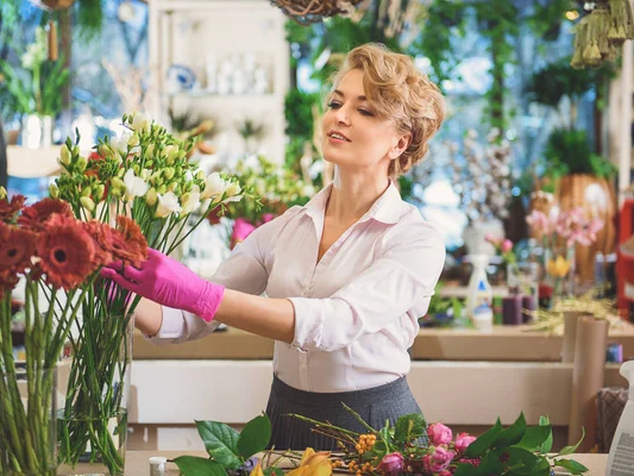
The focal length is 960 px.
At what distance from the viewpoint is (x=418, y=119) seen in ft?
6.57

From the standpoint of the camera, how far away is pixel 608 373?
2875mm

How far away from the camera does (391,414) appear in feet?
6.25

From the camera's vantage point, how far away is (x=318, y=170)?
6320 mm

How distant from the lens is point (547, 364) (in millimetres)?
2954

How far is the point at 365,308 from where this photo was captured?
168 cm

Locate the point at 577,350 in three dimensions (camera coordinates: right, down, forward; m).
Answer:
(0.74, 0.32, 2.72)

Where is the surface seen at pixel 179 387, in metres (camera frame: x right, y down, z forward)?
(-0.41, 0.45, 2.86)

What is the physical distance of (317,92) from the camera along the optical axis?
642 centimetres

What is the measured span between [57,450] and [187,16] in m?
5.56

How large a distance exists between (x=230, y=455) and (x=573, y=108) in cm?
585

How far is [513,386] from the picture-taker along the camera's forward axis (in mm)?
2812

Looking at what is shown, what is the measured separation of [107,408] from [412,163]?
984 mm

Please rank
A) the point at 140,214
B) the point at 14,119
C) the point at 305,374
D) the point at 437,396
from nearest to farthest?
the point at 140,214 → the point at 305,374 → the point at 437,396 → the point at 14,119

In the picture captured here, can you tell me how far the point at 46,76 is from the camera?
652cm

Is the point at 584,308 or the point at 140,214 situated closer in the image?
the point at 140,214

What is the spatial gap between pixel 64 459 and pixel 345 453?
44 centimetres

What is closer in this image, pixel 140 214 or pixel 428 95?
pixel 140 214

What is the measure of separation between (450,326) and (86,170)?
2.49 metres

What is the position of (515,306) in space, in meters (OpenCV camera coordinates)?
(0.79, 0.27, 3.82)

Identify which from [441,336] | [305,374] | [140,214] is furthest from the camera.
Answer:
[441,336]

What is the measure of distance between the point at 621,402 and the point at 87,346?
1.71m

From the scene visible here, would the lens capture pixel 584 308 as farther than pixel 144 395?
Yes
